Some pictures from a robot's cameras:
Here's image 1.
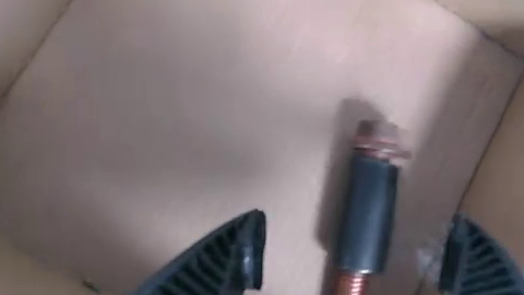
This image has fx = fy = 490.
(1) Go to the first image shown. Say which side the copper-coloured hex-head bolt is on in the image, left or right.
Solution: right
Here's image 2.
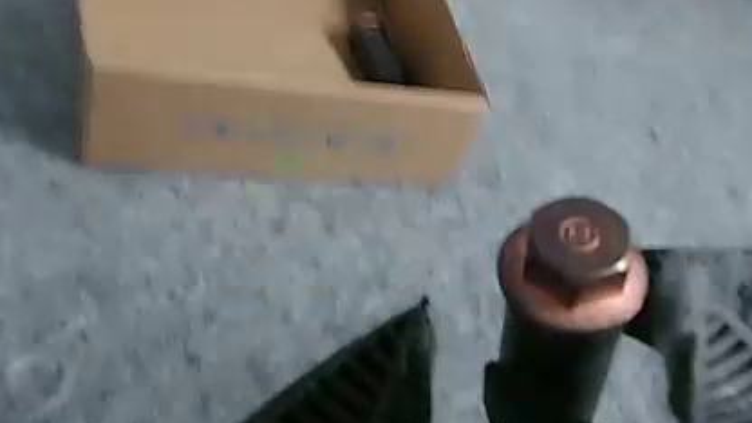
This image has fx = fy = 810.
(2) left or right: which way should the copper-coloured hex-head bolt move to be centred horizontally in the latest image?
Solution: left
